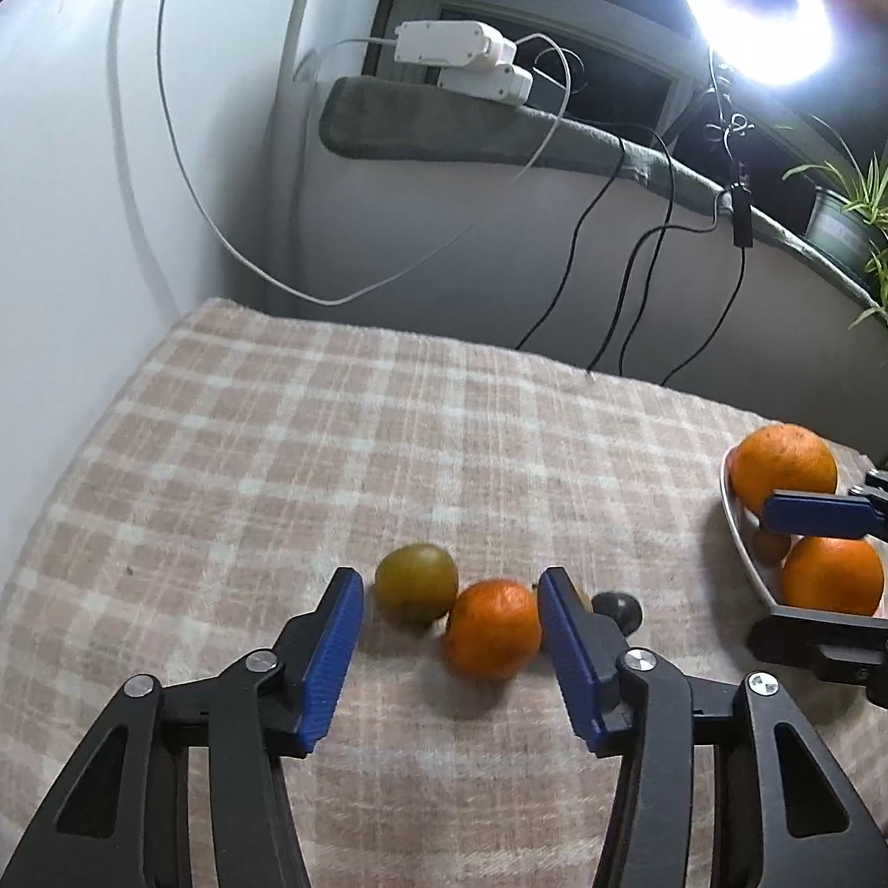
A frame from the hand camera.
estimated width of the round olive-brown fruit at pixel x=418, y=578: 3 cm
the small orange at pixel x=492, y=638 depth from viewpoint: 14 cm
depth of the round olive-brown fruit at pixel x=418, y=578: 15 cm
